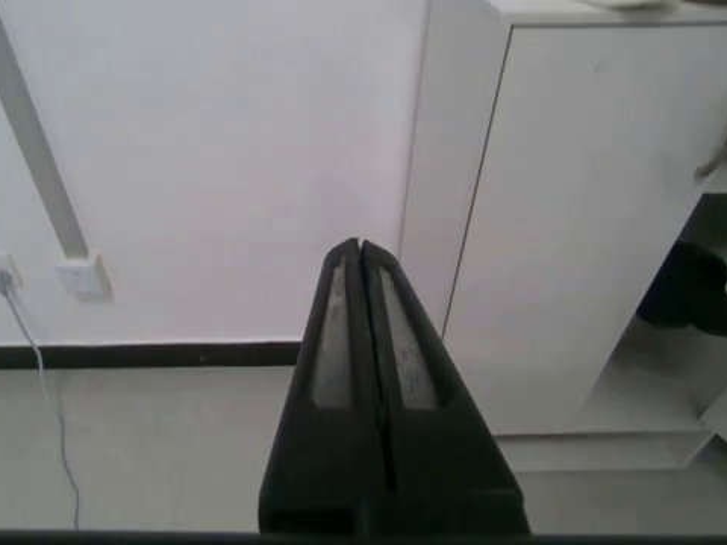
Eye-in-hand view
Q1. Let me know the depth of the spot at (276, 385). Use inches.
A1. approx. 36.3 inches

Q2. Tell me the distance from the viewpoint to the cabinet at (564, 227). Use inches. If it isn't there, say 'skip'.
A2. approx. 20.0 inches

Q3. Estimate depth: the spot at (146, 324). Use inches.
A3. approx. 34.0 inches

